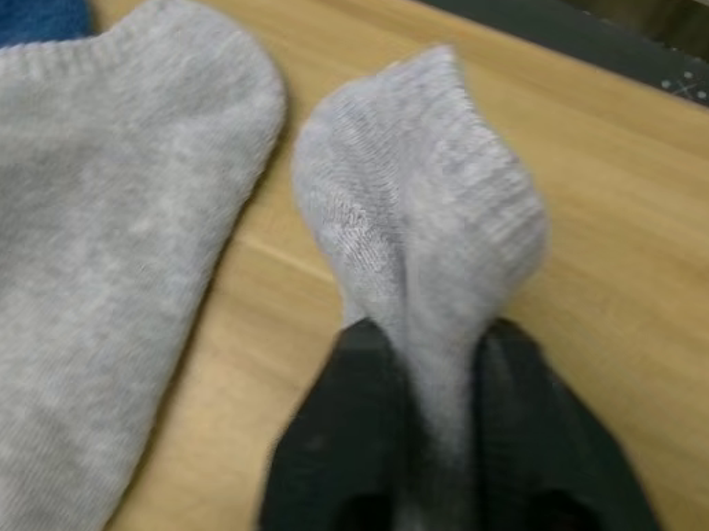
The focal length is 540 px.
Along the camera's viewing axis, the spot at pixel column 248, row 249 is 157 millimetres out.
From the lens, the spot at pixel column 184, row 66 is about 177 millimetres away.
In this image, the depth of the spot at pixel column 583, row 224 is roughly 160 millimetres.
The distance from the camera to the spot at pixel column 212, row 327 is 147 millimetres.
